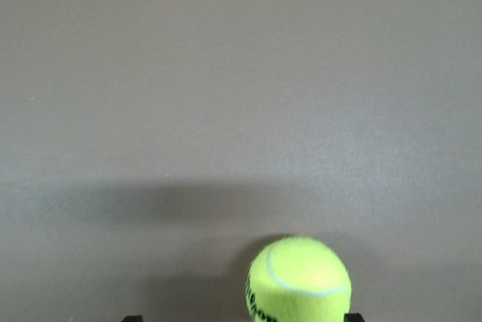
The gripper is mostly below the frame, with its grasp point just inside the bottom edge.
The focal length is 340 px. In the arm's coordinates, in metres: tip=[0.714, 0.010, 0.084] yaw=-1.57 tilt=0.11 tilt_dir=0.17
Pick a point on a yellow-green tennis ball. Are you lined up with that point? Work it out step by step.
Yellow-green tennis ball: at (298, 289)
Going straight down, the gripper lands at: (249, 295)
Offset right in the picture ≈ 0.029 m
Offset up in the picture ≈ 0.006 m
Picture right, in the arm's axes = (cos(yaw), sin(yaw)) = (cos(-1.57), sin(-1.57)) = (0.001, -1.000)
Picture up, in the arm's axes = (-sin(yaw), cos(yaw)) = (1.000, 0.001)
Move = offset right * picture right + offset up * picture up = 0.029 * (0.001, -1.000) + 0.006 * (1.000, 0.001) = (0.006, -0.029) m
Target = tip + move = (0.714, 0.010) + (0.006, -0.029) = (0.720, -0.019) m
Distance to move = sqrt(0.006^2 + (-0.029)^2) = 0.030 m
Lined up (within 0.02 m)? 0.030 >= 0.02, so no
